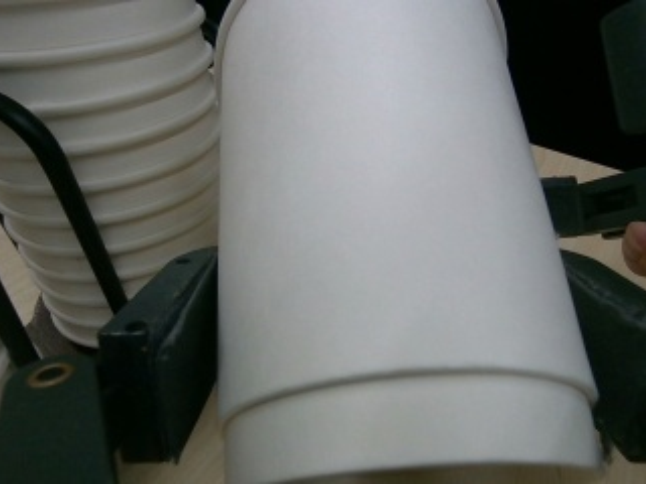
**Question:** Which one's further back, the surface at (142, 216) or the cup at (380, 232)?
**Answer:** The surface at (142, 216) is deeper.

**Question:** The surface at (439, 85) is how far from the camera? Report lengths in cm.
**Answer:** 7.4 cm, roughly.

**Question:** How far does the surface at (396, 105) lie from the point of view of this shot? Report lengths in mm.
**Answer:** About 71 mm.

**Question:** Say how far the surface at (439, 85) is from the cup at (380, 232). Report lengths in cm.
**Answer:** Estimated: 2.9 cm.

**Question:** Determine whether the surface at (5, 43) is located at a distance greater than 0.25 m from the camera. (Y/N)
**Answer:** N.

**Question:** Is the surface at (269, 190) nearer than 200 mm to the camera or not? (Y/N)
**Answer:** Y.

